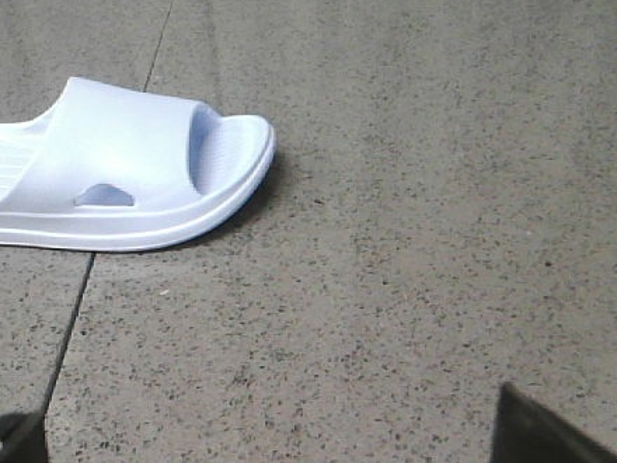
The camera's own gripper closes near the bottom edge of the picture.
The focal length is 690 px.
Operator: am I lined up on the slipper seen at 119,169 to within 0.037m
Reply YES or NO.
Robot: NO
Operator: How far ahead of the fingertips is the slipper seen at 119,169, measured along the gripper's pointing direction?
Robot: 0.260m
